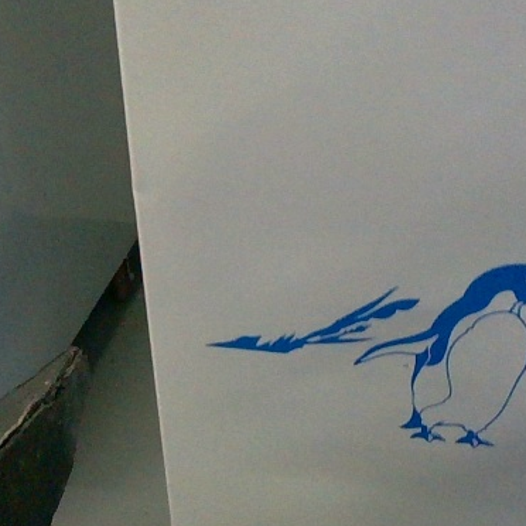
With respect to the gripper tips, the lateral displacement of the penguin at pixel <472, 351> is 11 centimeters right.
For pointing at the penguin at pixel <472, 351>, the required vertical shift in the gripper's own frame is down.
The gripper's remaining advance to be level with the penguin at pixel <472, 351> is 16 centimeters.
